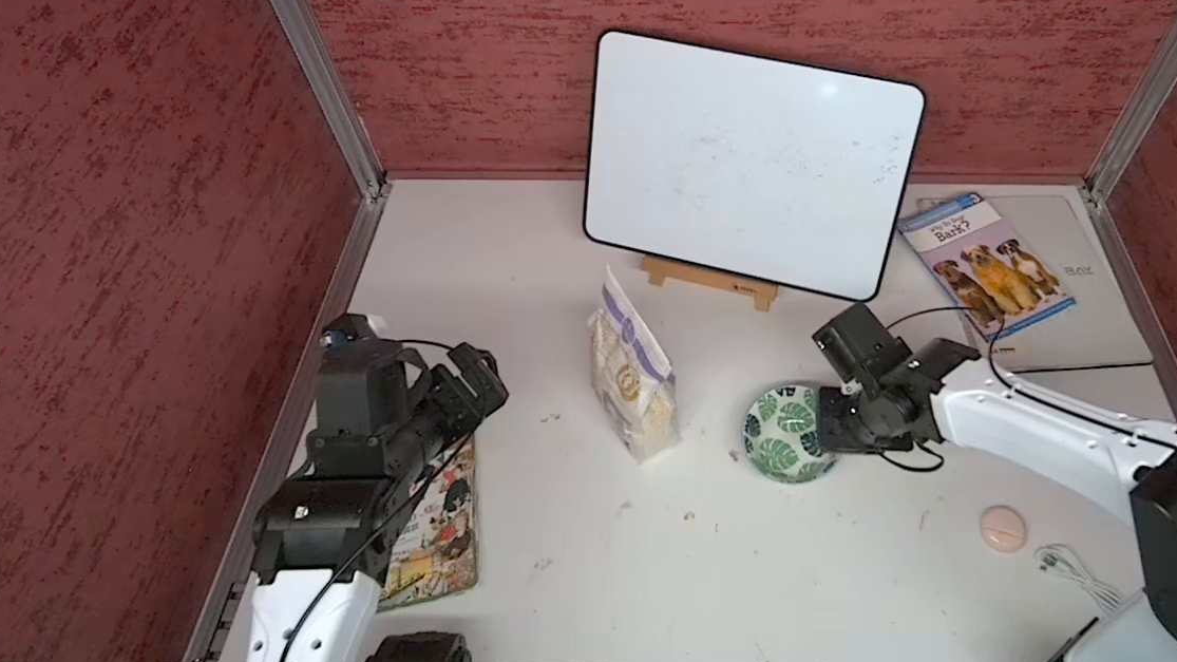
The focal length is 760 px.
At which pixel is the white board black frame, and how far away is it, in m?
(794, 174), 0.983 m
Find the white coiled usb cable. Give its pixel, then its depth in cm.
(1051, 556), 84.9 cm
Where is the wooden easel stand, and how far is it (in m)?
(762, 294), 1.042 m
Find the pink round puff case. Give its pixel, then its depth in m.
(1005, 528), 0.871 m
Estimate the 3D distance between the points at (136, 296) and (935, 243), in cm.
97.6
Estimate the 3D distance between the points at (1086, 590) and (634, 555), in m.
0.496
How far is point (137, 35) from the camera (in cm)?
75.3
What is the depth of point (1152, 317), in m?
1.135
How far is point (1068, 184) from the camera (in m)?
1.253
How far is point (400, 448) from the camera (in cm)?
58.8
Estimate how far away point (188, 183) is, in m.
0.834
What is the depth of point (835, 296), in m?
1.032
